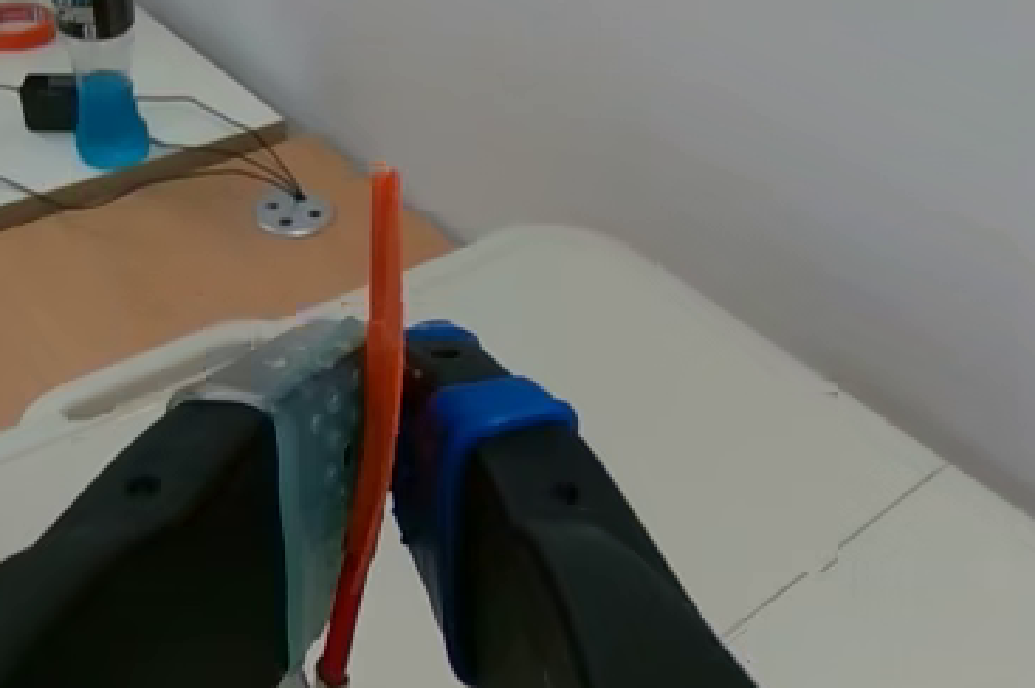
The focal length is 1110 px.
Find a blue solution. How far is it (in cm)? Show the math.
Pixel: (111, 128)
Edges: (112, 71), (112, 167)
Span in the image = 167 - 71 = 96 px
Real span ~ 8.9 cm
Depth = focal length * real span / span in the image = 1110 * 8.9 / 96 = 102.9 cm
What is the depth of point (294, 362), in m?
0.11
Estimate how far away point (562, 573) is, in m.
0.08
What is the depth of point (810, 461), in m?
0.53
